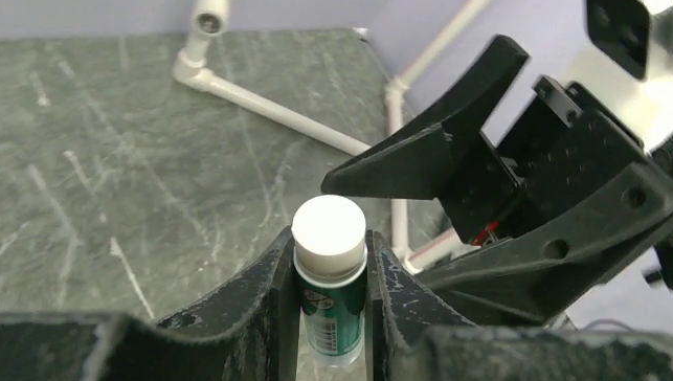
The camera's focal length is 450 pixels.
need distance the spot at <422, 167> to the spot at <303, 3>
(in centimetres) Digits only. 64.0
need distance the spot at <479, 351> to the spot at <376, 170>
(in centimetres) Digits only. 20.2
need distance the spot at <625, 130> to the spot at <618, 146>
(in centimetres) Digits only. 1.6
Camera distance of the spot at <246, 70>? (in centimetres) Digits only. 71.9
